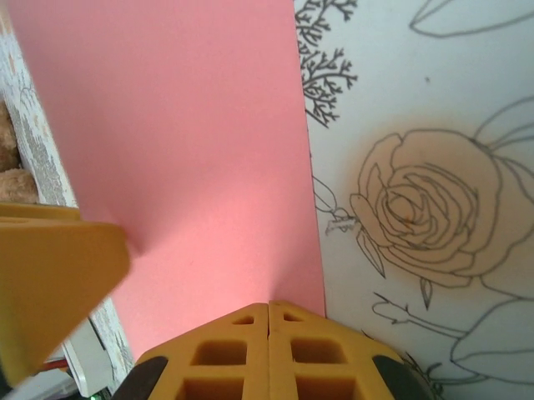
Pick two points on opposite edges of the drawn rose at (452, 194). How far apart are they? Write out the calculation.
Real size: about 2.9 cm
Endpoints: (362, 249), (507, 162)
Apparent size = sqrt((507 - 362)^2 + (249 - 162)^2) = 169 px
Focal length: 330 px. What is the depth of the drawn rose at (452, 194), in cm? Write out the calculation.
Depth = focal length * real size / apparent size = 330 * 2.9 / 169 = 5.7 cm
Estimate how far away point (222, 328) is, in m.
0.075
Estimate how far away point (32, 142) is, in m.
0.348
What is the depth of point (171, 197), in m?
0.112
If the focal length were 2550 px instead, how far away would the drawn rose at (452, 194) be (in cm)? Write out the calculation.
Depth = focal length * real size / apparent size = 2550 * 2.9 / 169 = 43.8 cm
